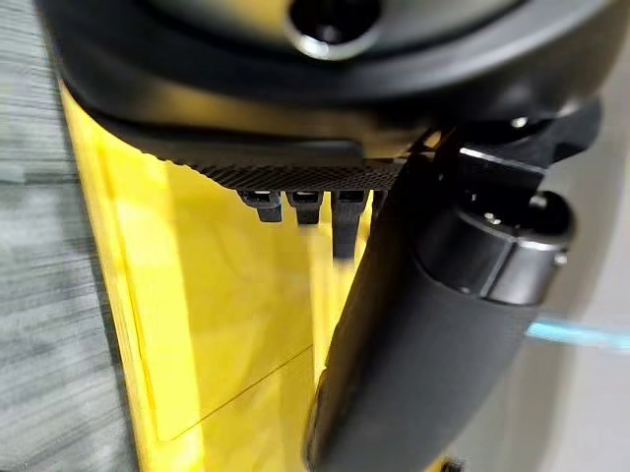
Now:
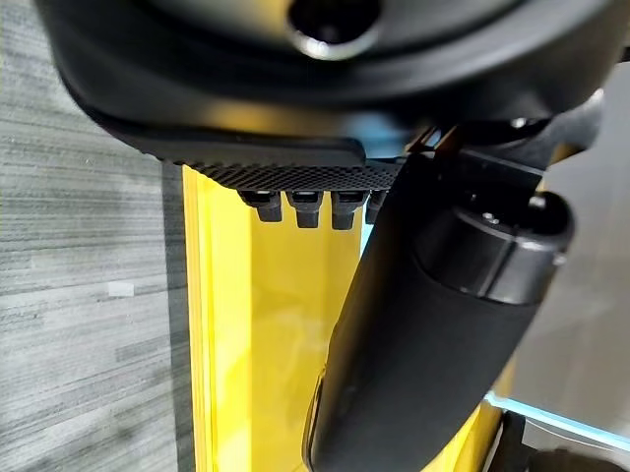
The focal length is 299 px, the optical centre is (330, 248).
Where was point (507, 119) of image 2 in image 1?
on the gripper
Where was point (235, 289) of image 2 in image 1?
hidden
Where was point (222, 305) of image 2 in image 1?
[135, 158]
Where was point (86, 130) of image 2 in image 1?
out of view
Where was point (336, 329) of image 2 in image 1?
on the gripper
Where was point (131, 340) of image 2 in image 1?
[42, 233]
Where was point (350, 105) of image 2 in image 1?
on the gripper
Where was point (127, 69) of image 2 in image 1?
on the gripper
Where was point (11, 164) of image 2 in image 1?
out of view
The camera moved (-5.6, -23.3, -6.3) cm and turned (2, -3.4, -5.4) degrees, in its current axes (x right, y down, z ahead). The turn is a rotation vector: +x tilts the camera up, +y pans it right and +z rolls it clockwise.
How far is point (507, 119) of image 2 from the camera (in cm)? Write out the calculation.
Same point in image 1: it moves with the camera, so can't triangulate
Estimated depth: about 5.0 cm
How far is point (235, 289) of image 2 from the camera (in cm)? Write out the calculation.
Same point in image 1: hidden, so can't triangulate
Estimated depth: about 52.0 cm
